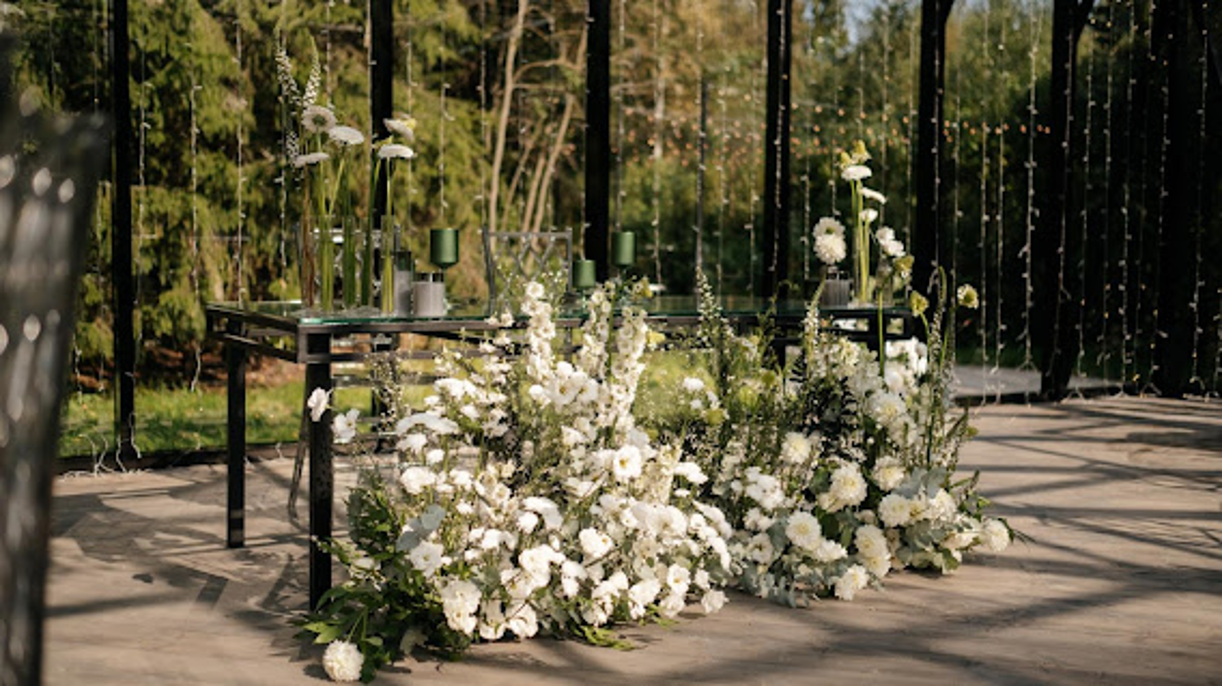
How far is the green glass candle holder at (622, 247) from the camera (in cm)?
387.9
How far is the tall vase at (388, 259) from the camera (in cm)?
329.7
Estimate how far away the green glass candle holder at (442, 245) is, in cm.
339.6
